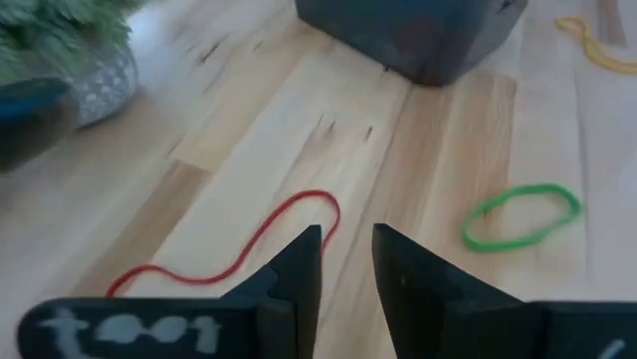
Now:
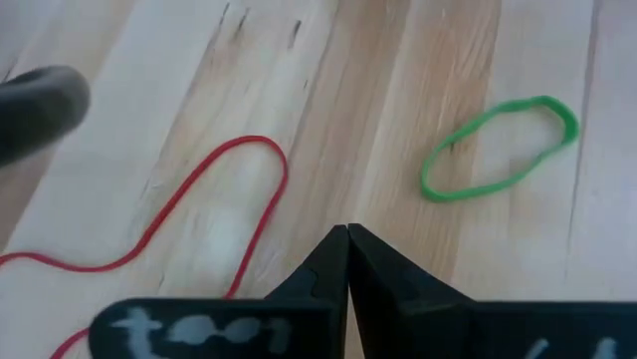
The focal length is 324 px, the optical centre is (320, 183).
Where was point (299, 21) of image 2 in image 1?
[371, 126]
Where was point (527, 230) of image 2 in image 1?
[551, 278]
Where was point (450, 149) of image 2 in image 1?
[483, 215]
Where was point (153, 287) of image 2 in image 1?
hidden
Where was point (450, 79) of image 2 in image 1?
[479, 169]
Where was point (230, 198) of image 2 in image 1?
hidden
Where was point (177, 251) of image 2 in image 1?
hidden
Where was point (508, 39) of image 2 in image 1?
[519, 147]
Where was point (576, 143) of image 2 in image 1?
[581, 218]
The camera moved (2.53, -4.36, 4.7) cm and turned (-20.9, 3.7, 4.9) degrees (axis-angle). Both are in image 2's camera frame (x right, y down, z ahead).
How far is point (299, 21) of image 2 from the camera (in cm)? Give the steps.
In image 1: (371, 126)
Lens distortion: small
Without the rotation = (371, 126) rotated by (20.9, -3.7, -4.9) degrees = (344, -14)
Parallax in x = 344 − 299 = 45 px
Pixels from centre = 344 − 320 = 24 px
Depth = (focal length × move right − pixels from centre × move ahead) / parallax = (324 × 2.53 − 24 × 4.7) / 45 = (819.72 − 112.8) / 45 = 706.92 / 45 = 15.7 cm
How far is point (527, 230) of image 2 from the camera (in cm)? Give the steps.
In image 1: (551, 278)
Lens distortion: small
Without the rotation = (551, 278) rotated by (20.9, -3.7, -4.9) degrees = (517, 138)
Parallax in y = 138 − 230 = -92 px
Pixels from centre = 138 − 183 = -45 px
Depth = (focal length × move down − pixels from centre × move ahead) / parallax = (324 × (-4.36) − (-45) × 4.7) / (-92) = (-1412.64 − (-211.5)) / (-92) = -1201.14 / (-92) = 13.1 cm
